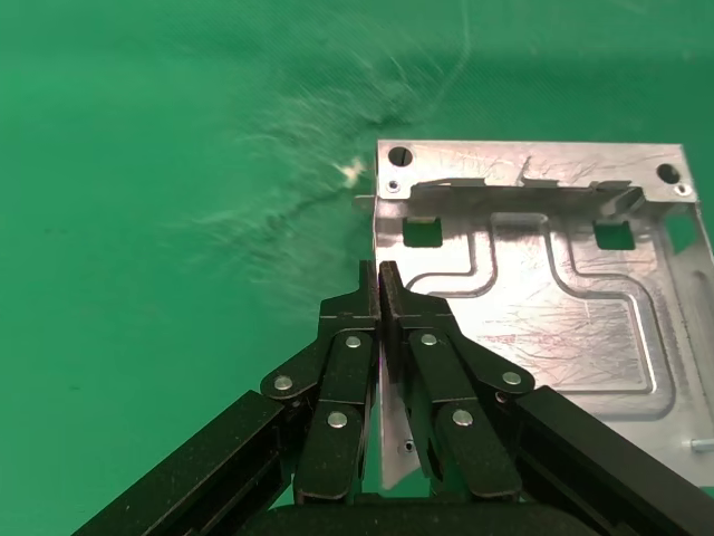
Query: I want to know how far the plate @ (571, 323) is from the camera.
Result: roughly 16.2 centimeters
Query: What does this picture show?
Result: A black robotic gripper is positioned at the edge of a silvery metal bracket or tray lying on a green surface.
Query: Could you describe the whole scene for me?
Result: A black two-fingered gripper reaches in from the bottom of the view, with its jaws close together at the edge of a silvery metal part. The part looks like a shallow tray or bracket with holes, cutouts and raised ridges pressed into it. Everything rests on a green surface that has some pale scuff-like marks to the left of the part.
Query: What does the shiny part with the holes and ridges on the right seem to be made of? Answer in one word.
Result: Metal
